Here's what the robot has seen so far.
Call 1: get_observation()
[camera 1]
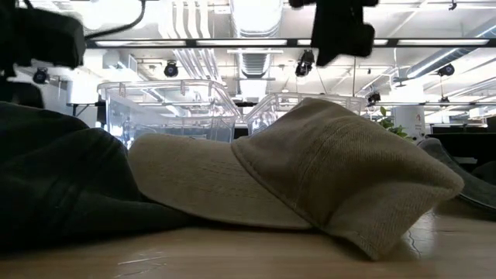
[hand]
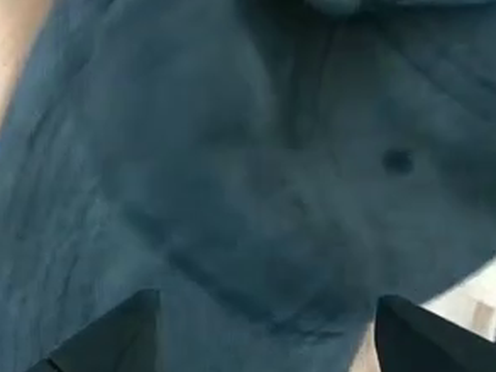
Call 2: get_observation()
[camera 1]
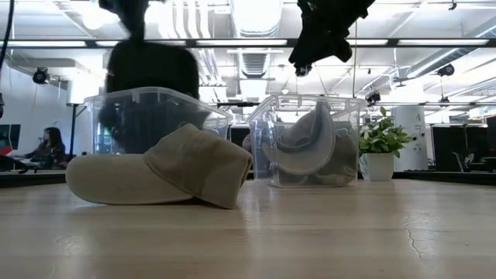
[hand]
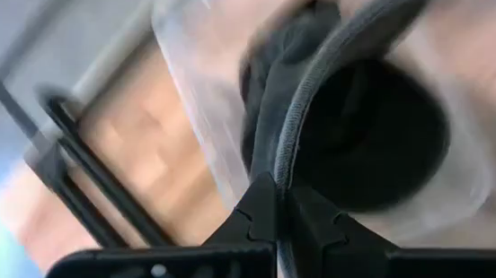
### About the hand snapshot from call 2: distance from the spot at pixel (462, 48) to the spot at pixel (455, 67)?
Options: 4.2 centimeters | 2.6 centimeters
2.6 centimeters

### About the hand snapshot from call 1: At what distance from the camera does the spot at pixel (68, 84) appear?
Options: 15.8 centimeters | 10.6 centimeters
15.8 centimeters

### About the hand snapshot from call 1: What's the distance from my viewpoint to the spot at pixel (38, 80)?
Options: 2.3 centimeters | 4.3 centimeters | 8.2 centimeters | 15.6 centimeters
15.6 centimeters

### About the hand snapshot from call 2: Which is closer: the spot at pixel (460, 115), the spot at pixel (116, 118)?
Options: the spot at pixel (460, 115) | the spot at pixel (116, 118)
the spot at pixel (460, 115)

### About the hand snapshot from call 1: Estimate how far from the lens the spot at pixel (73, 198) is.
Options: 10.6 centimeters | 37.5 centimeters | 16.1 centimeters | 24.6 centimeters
16.1 centimeters

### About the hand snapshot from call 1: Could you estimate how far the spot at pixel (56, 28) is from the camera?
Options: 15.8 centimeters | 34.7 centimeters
15.8 centimeters

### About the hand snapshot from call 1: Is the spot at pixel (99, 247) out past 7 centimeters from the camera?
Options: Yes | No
Yes

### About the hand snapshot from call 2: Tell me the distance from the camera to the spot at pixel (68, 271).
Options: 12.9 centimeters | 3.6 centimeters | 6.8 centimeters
3.6 centimeters

